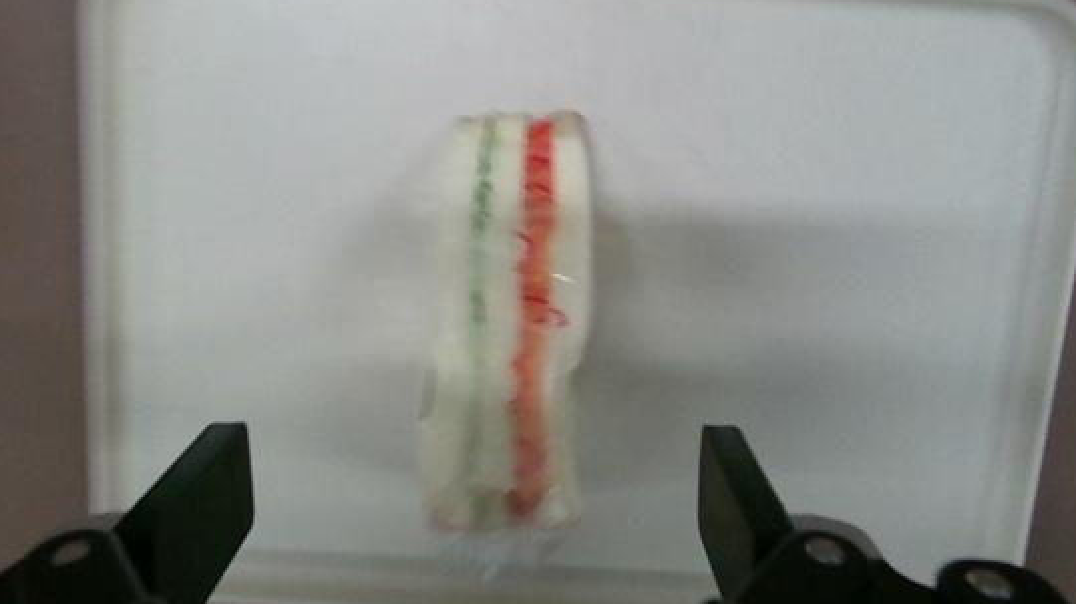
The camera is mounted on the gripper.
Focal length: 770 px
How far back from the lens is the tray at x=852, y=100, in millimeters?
Somewhere near 299 millimeters.
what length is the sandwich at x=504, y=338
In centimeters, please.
Roughly 15.1 centimeters at its longest.
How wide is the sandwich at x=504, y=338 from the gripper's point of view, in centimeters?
5.8 centimeters
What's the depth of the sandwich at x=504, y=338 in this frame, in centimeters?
The sandwich at x=504, y=338 sits about 27.2 centimeters away.
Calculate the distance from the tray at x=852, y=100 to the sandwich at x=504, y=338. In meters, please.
I'd say 0.162 meters.
